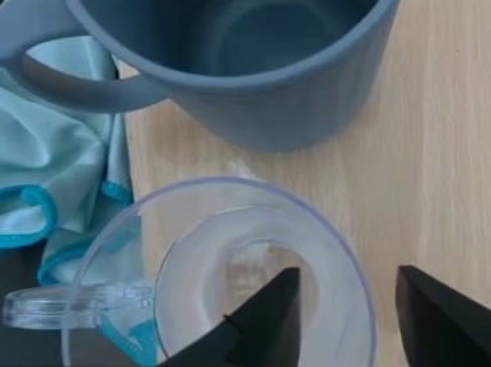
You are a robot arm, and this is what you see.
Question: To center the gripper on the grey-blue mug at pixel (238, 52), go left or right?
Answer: Left

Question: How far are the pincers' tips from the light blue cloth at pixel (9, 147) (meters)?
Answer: 0.187 m

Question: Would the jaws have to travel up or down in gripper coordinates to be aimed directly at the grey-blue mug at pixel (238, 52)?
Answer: Up

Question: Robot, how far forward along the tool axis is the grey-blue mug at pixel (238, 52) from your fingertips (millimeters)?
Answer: 97 mm

